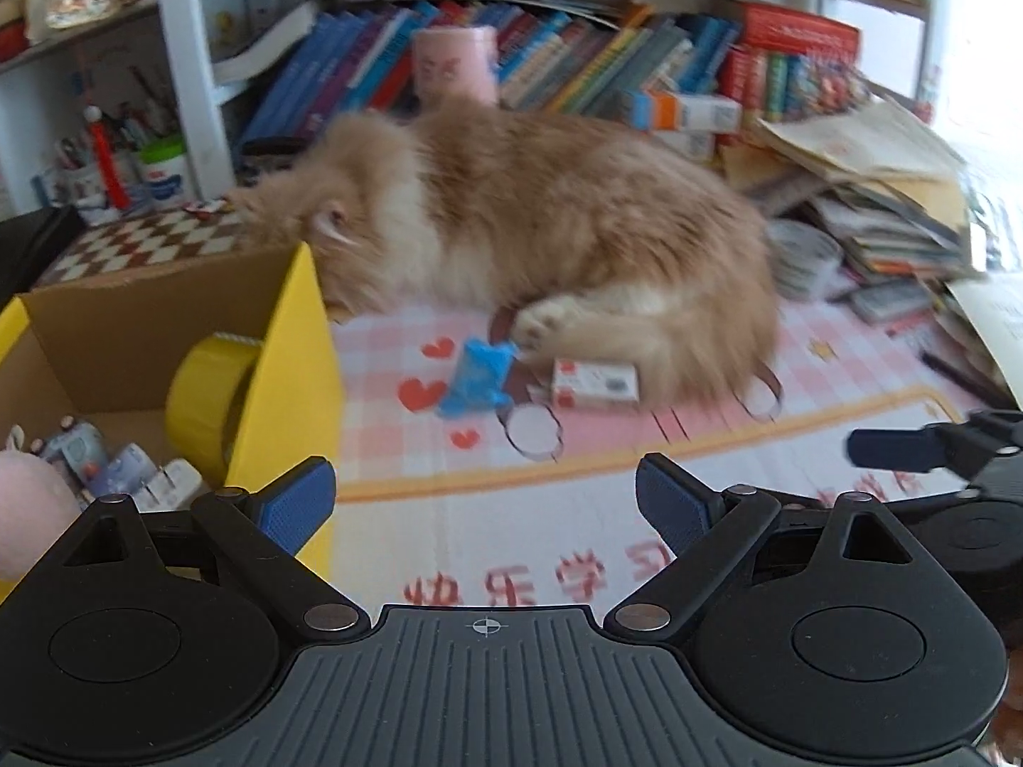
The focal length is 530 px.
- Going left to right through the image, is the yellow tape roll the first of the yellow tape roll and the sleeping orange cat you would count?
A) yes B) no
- A) yes
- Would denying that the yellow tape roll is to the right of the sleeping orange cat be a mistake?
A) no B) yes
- A) no
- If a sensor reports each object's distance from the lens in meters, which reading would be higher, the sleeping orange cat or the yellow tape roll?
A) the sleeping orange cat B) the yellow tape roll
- A) the sleeping orange cat
